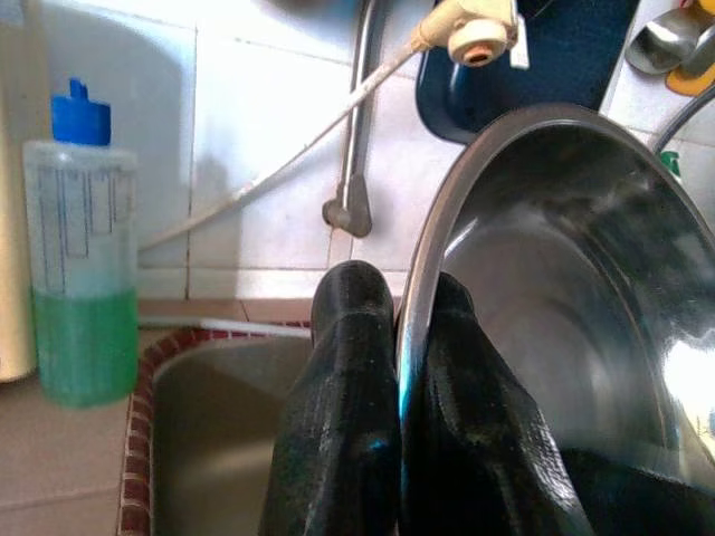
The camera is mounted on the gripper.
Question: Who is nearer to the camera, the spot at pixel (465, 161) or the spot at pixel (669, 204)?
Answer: the spot at pixel (465, 161)

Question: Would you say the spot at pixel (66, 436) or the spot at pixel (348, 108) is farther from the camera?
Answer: the spot at pixel (348, 108)

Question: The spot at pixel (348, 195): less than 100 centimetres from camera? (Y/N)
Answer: Y

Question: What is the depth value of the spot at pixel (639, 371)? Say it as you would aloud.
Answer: eighteen centimetres

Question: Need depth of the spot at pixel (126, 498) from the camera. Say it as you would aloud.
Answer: twenty-four centimetres

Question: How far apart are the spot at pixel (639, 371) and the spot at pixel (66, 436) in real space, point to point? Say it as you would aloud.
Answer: thirty-one centimetres

